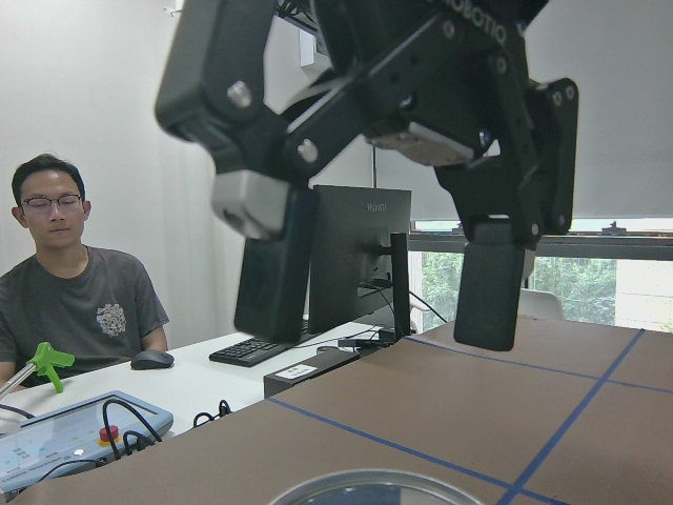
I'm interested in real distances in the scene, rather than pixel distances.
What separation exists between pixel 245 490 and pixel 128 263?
120.1 cm

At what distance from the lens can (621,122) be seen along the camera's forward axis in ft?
7.259

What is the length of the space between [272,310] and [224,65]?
0.257 feet

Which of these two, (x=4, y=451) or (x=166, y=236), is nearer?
(x=4, y=451)

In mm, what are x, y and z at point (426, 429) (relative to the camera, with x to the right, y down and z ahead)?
(121, 236, 658)

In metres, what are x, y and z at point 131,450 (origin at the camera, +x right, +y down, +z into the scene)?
(-0.298, 0.286, 0.711)

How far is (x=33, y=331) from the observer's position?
4.420ft

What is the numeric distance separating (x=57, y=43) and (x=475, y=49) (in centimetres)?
254.8

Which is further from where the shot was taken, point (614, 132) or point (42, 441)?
point (614, 132)

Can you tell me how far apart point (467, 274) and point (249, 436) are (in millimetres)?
513

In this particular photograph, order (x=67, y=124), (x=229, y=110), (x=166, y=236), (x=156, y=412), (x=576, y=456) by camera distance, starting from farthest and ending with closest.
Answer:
(x=166, y=236)
(x=67, y=124)
(x=156, y=412)
(x=576, y=456)
(x=229, y=110)

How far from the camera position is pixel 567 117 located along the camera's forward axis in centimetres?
19.3

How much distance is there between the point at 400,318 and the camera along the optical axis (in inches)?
47.27

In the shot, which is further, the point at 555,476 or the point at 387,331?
the point at 387,331

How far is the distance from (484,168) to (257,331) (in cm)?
10.5

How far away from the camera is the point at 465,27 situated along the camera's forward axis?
157 millimetres

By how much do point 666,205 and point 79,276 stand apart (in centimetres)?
233.2

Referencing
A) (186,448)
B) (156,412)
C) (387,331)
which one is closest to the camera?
(186,448)

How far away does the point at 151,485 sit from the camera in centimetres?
54.2

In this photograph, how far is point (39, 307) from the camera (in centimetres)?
136.5

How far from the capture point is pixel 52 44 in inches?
84.76

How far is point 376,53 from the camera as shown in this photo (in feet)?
0.496

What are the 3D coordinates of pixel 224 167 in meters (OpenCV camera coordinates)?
(-0.033, -0.026, 0.146)
